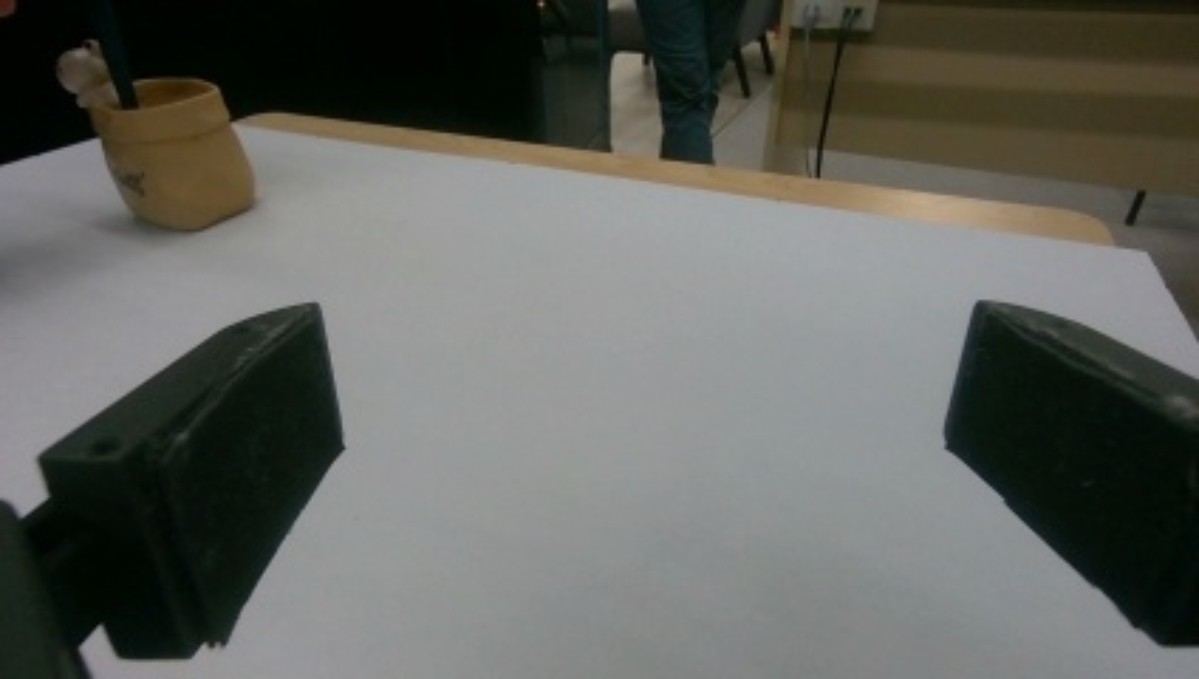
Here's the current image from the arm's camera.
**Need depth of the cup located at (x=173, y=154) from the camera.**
~36.7cm

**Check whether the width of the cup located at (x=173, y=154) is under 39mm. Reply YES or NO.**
NO

